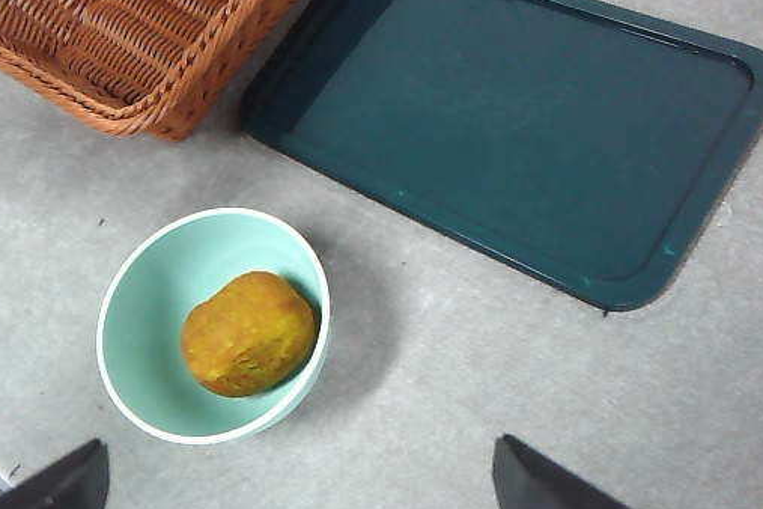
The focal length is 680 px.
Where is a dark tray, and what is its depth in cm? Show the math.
Pixel: (568, 133)
Edges: (312, 4), (719, 197)
Size in the image = √((719 - 312)² + (197 - 4)²) = 450 px
Physical size ≈ 26.9 cm
Depth = focal length × physical size / size in the image = 680 × 26.9 / 450 = 40.6 cm
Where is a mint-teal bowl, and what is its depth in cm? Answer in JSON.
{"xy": [196, 253], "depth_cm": 37.4}
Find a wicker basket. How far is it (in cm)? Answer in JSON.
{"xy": [127, 50], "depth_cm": 48.0}
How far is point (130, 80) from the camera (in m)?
0.47
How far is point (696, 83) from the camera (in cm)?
36.0
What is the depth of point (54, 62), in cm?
48.5
